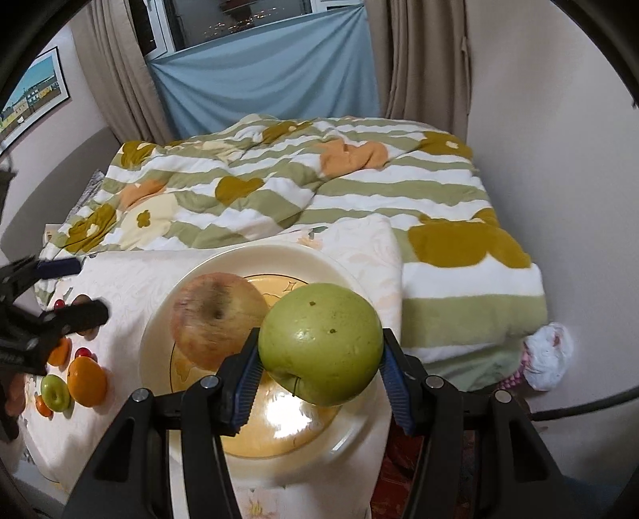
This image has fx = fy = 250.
More than 30cm between the camera and the plate seen at column 280, row 256? (yes/no)

No

The spot at pixel column 275, row 121 — depth, in cm?

Approximately 101.5cm

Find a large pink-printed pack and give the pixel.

No large pink-printed pack in view, so I can't say.

Camera-to-green apple seen at column 322, row 343 range, in cm?

Approximately 8.7cm

